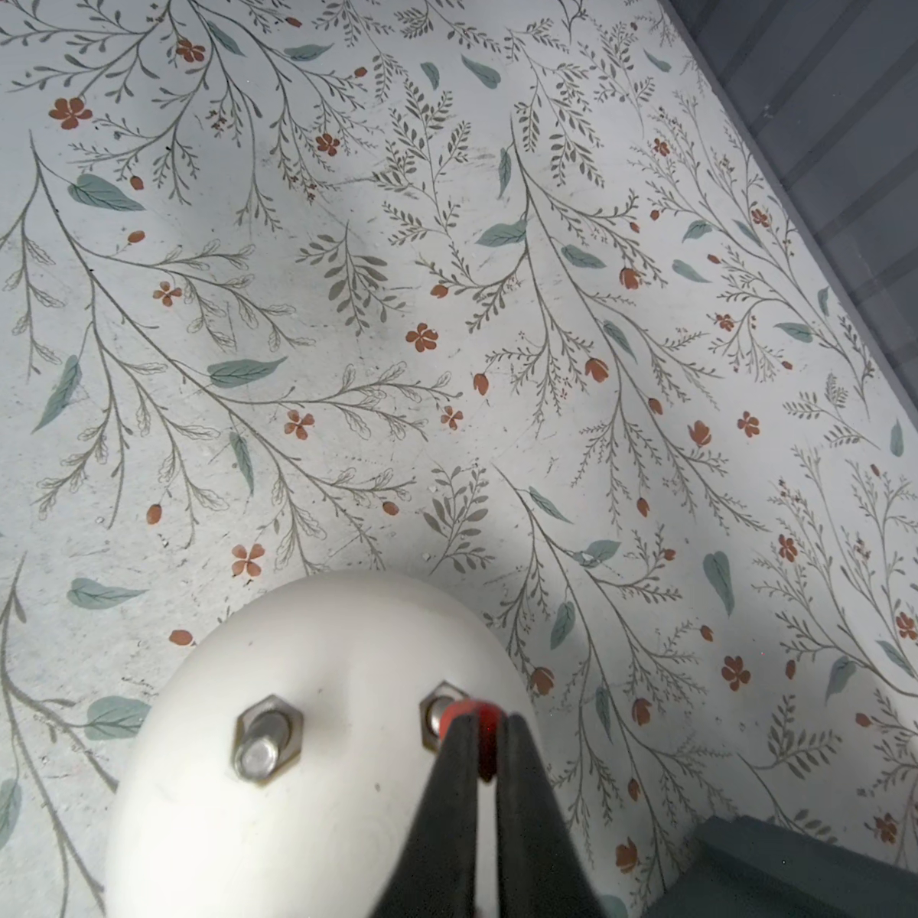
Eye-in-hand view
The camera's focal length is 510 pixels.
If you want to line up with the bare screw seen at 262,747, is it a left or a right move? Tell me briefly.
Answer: The lateral correction needed for the bare screw seen at 262,747 is to the left.
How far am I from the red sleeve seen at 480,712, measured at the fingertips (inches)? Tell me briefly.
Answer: The red sleeve seen at 480,712 sits 0.3 inches from the gripper's fingertips.
